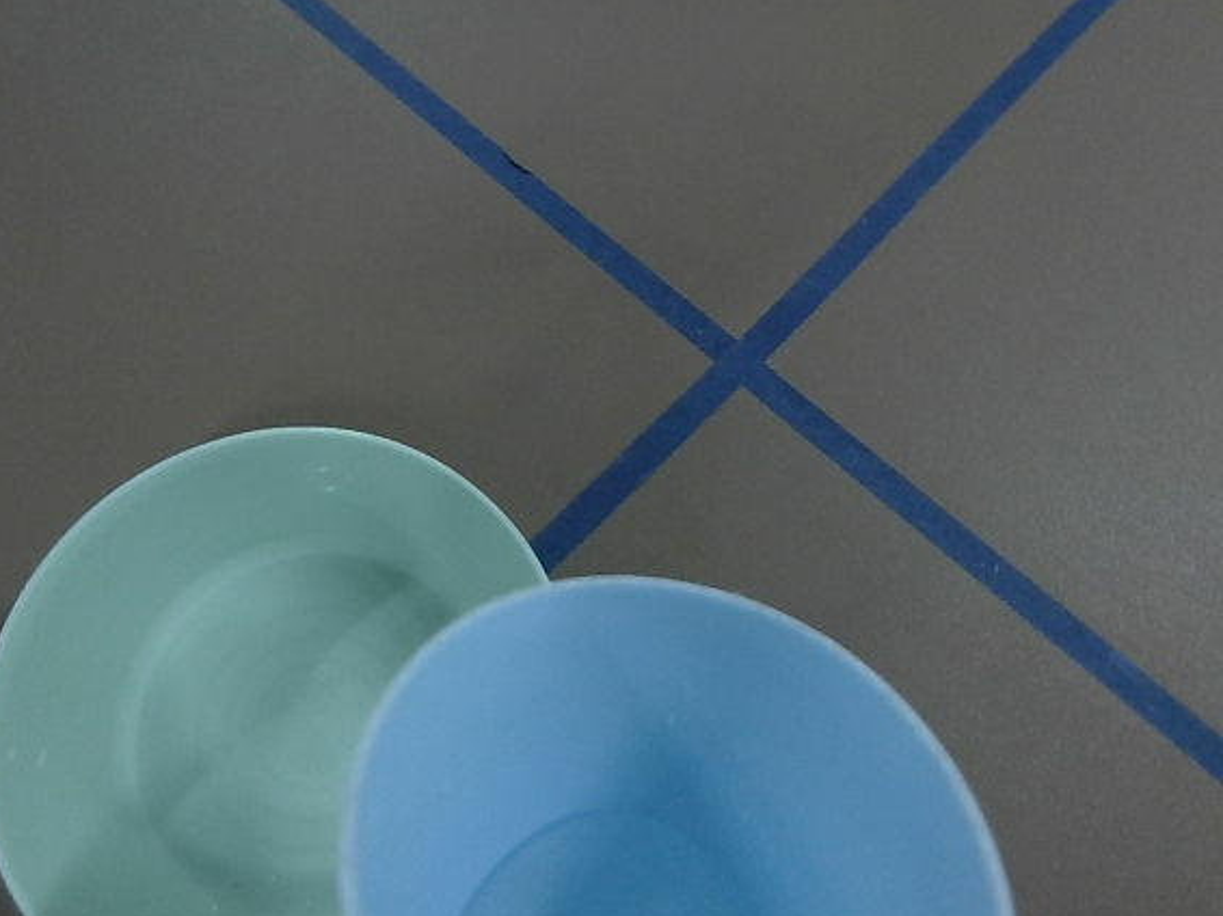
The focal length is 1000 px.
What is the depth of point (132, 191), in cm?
30.5
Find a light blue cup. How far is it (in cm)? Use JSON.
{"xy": [625, 768], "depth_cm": 17.7}
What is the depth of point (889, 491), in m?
0.274
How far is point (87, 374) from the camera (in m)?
0.280
